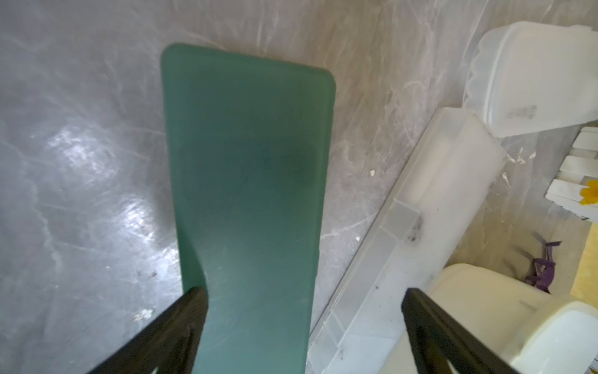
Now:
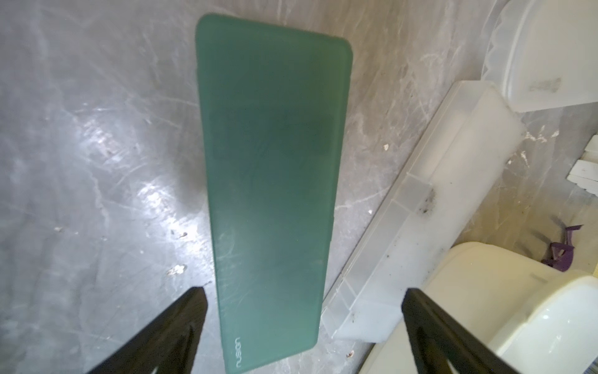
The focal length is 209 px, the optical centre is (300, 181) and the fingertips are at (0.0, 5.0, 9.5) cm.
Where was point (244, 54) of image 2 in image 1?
[217, 85]
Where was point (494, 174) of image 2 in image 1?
[479, 198]
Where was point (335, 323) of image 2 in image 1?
[322, 360]
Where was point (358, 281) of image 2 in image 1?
[347, 314]
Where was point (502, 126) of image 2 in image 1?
[485, 152]
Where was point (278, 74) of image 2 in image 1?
[255, 105]
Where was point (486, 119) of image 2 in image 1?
[469, 146]
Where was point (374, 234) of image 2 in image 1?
[362, 263]
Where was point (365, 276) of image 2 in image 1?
[354, 309]
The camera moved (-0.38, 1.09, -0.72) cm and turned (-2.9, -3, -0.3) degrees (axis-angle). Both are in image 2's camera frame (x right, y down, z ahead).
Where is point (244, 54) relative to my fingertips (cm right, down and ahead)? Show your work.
Match in image 1: (217, 85)
Lens distortion: small, but non-square pixels can throw off triangulation
Estimated depth ≈ 8.5 cm
Right of the camera ≈ -2.3 cm
Down from the camera ≈ -4.8 cm
From the fingertips = (right, down, depth) − fingertips = (-2.3, -4.8, 8.5) − (0.0, 5.0, 9.5) = (-2.3, -9.8, -1.0) cm
Between the fingers? no
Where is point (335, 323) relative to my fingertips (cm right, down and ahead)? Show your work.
Match in image 1: (322, 360)
Lens distortion: small
Corrected for the turn = (322, 360) rotated by (2.9, 3, 0.3) degrees = (331, 344)
Disparity in y = 344 − 323 = 21 px
Pixels from centre = 344 − 181 = 163 px
Depth = (focal length × move down − pixels from centre × move ahead) ÷ disparity = (209 × 1.09 − 163 × (-0.72)) ÷ 21 = (227.81 − (-117.36)) ÷ 21 = 345.17 ÷ 21 = 16.4 cm
Right of the camera ≈ 2.7 cm
Down from the camera ≈ 10.5 cm
From the fingertips = (right, down, depth) − fingertips = (2.7, 10.5, 16.4) − (0.0, 5.0, 9.5) = (2.7, 5.5, 6.9) cm
Between the fingers? no
